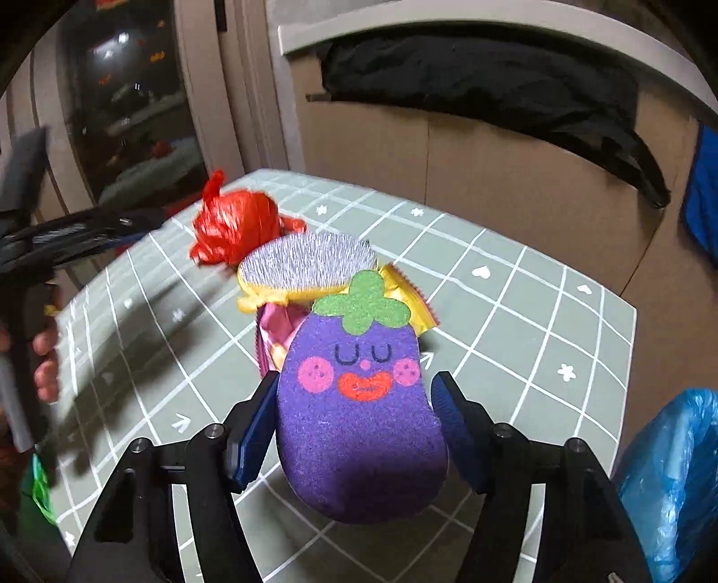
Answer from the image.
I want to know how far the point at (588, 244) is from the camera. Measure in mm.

313 millimeters.

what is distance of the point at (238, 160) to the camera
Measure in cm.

71.8 centimeters.

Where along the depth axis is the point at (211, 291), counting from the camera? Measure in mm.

239 millimeters.

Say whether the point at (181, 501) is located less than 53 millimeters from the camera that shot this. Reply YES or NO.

NO.

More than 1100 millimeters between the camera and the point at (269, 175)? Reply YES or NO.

NO.

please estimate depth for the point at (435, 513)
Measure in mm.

109 millimeters.

